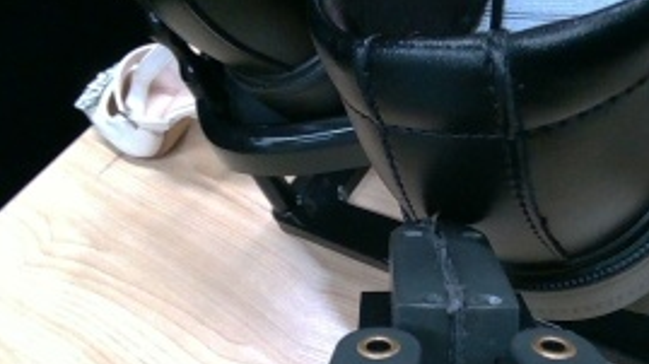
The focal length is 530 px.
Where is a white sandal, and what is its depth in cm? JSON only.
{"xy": [136, 102], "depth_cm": 37.6}
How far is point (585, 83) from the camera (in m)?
0.072
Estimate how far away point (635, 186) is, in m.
0.120
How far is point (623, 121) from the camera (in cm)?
10.0
